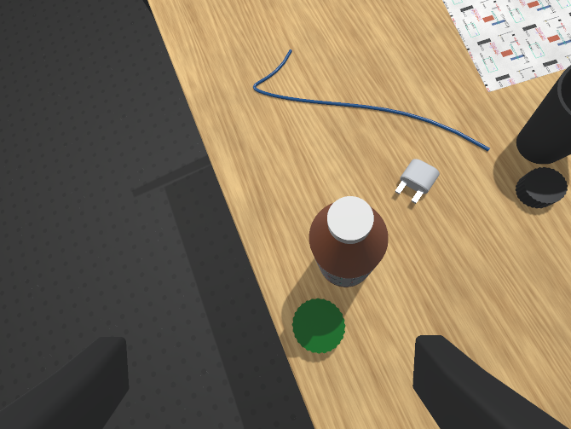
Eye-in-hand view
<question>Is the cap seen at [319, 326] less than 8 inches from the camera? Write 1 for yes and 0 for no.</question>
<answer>0</answer>
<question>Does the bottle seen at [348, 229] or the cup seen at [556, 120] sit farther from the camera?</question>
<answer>the cup</answer>
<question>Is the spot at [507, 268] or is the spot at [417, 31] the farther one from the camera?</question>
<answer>the spot at [417, 31]</answer>
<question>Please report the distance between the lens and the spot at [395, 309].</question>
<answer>around 15.8 inches</answer>
